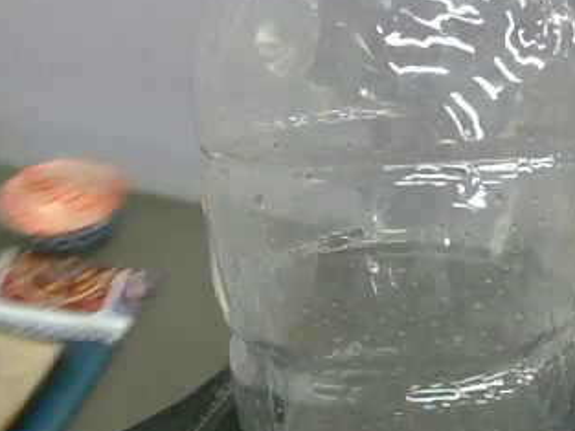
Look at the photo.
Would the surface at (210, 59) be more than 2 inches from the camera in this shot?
yes
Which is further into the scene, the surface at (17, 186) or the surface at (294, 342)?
Farther: the surface at (17, 186)
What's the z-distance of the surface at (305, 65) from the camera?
The depth is 3.4 inches.
